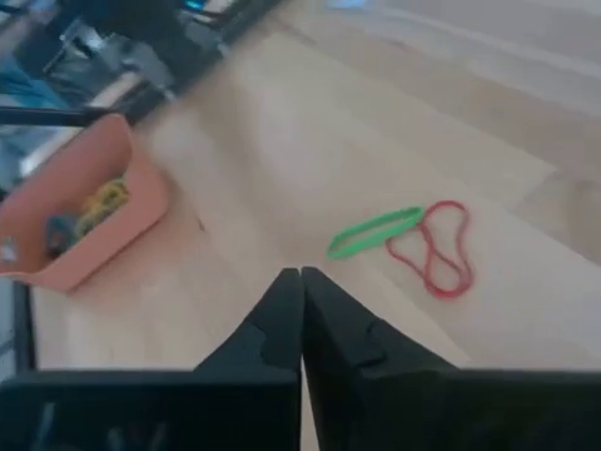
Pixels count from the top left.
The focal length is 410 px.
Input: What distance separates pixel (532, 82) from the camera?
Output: 354 mm
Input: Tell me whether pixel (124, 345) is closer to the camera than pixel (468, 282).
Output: no
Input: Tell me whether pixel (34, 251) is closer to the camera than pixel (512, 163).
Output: no
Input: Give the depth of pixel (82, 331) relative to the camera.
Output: 407 mm
